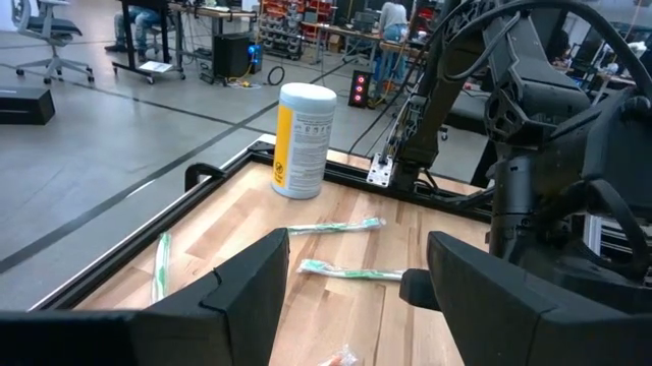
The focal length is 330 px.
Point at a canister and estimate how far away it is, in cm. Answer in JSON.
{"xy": [305, 139], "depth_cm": 61.7}
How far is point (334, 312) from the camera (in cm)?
44.7
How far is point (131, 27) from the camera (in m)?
4.214
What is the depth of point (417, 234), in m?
0.639
